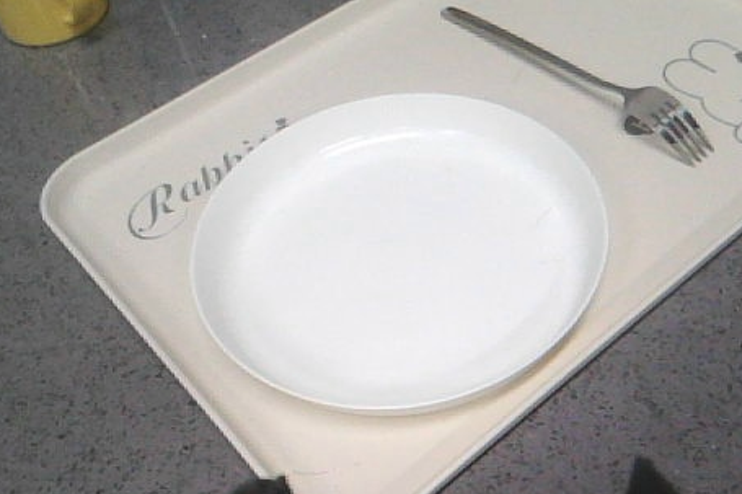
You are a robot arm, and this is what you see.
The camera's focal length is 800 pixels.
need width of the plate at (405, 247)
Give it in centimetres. 18.2
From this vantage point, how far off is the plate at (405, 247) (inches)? 14.6
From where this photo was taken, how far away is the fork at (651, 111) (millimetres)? 408
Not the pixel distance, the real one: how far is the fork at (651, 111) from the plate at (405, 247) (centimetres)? 14.7
